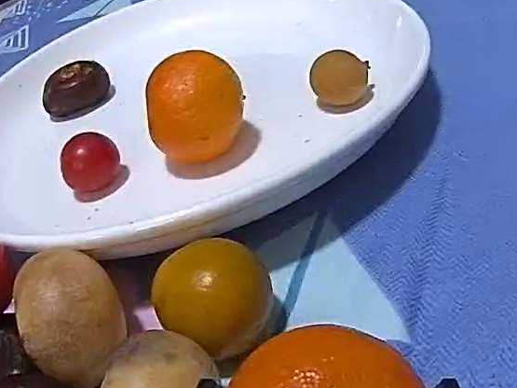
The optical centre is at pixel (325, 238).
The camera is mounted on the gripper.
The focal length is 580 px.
> how far is the chestnut from the camera along each axis (x right, y up, z backward)? give three numbers in cm.
(-14.3, 9.0, -29.2)
